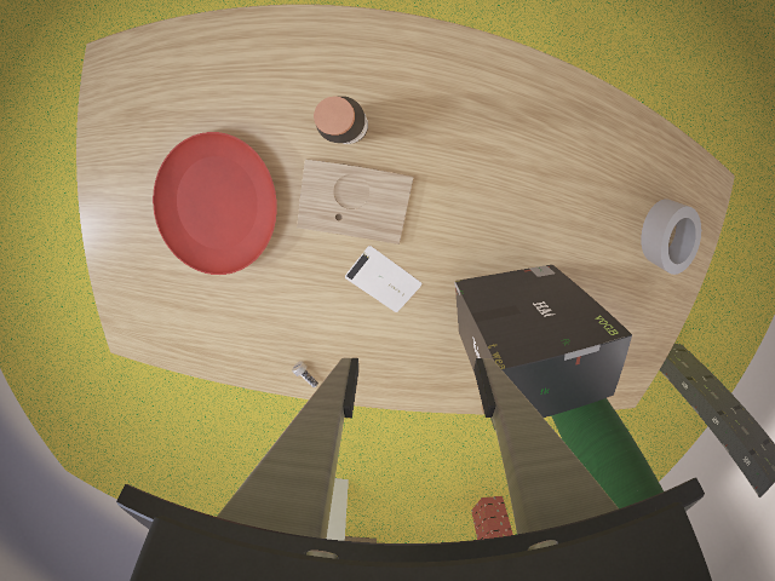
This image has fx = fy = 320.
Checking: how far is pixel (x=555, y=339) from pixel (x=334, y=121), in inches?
10.4 inches
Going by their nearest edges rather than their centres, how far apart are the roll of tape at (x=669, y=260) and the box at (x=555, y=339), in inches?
6.9 inches
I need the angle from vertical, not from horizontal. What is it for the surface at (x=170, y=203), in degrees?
69 degrees
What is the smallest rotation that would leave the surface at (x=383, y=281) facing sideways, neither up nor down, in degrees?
90 degrees
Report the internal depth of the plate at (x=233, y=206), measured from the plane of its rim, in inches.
0.6 inches
